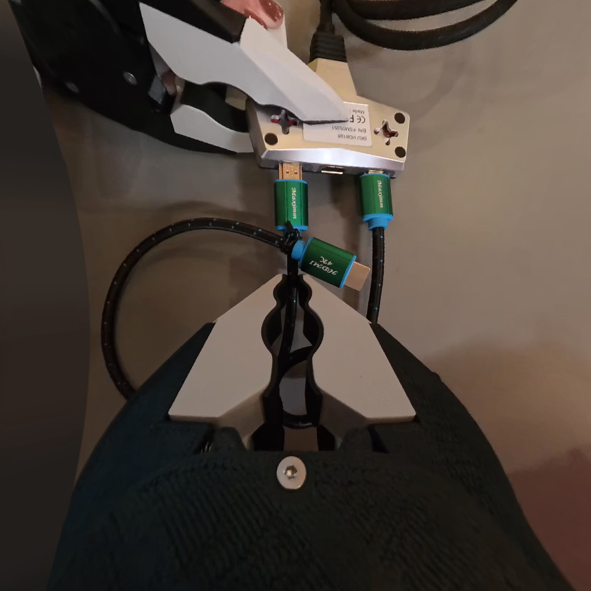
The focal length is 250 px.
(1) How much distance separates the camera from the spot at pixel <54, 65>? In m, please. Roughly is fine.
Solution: 0.13 metres
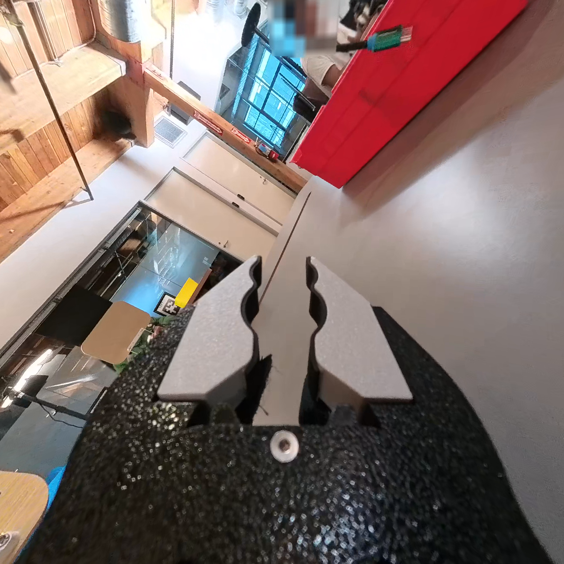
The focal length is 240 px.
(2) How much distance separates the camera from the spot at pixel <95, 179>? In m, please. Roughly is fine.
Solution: 3.67 metres
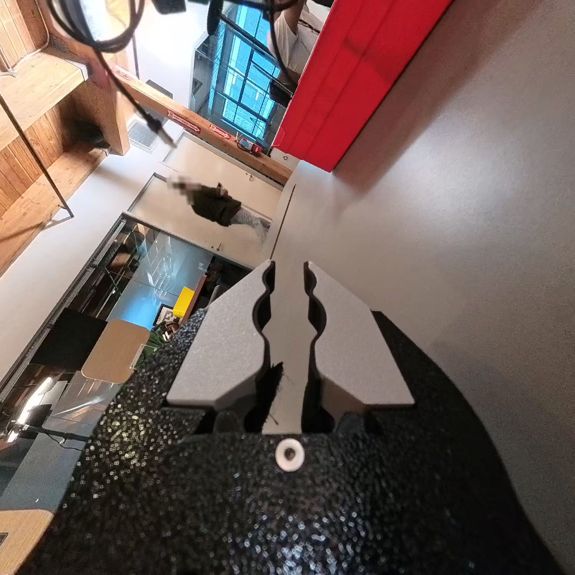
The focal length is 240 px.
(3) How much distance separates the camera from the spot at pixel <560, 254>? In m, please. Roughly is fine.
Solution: 0.09 metres
